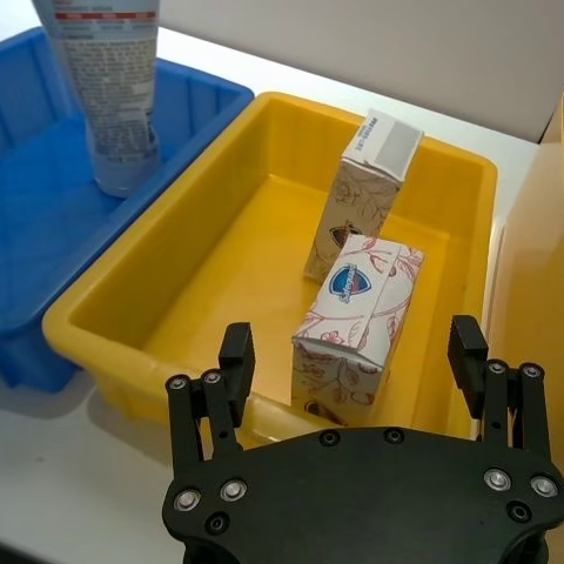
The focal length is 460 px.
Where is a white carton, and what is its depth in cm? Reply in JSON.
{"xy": [346, 337], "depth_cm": 15.7}
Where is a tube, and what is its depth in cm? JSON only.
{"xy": [103, 40], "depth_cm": 22.9}
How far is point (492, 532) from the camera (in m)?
0.096
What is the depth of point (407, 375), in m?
0.275
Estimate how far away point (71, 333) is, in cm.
18.4
